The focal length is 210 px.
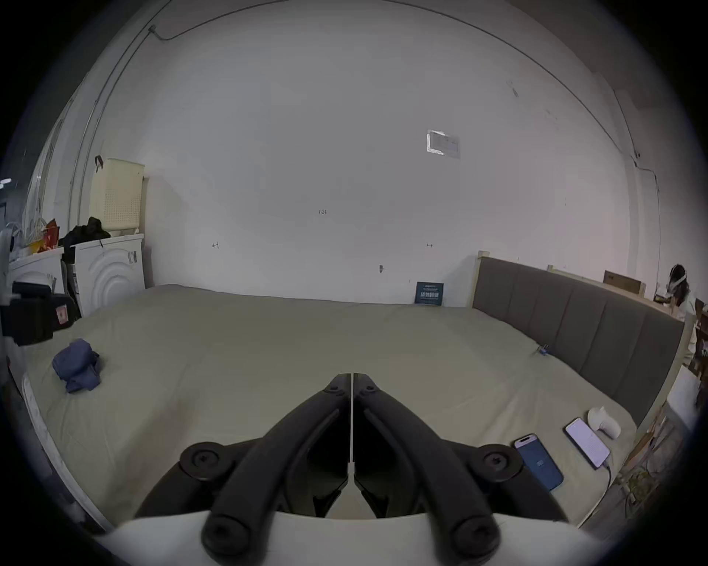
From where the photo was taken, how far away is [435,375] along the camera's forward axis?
500 mm

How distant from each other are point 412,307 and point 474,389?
65.2cm

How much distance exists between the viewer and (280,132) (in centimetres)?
94.2

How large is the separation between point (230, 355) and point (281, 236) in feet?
2.434

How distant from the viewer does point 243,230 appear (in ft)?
3.470

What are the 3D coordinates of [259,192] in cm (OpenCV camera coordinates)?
(-52.3, -50.5, 101.8)

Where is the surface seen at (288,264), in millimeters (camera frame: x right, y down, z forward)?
(-359, -107, 1116)

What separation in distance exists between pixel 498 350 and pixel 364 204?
927mm

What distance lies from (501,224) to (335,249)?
3.601 feet

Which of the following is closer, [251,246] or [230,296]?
[230,296]

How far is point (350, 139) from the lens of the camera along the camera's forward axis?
981mm

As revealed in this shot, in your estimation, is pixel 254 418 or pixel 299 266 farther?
pixel 299 266

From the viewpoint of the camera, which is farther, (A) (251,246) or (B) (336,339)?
(A) (251,246)

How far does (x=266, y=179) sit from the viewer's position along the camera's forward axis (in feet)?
3.292

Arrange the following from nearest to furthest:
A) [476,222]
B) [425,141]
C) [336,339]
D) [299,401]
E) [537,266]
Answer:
[299,401], [336,339], [425,141], [476,222], [537,266]

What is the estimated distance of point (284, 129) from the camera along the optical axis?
3.080 ft

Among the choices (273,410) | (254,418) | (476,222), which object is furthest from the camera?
(476,222)

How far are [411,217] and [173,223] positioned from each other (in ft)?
4.972

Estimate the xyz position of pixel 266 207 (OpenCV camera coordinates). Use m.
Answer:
(-0.482, -0.419, 1.040)

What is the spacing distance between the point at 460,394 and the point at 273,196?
3.903ft

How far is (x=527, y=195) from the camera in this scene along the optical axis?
3.572 feet

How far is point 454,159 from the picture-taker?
1029mm

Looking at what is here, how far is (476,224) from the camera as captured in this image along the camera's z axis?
1125 mm
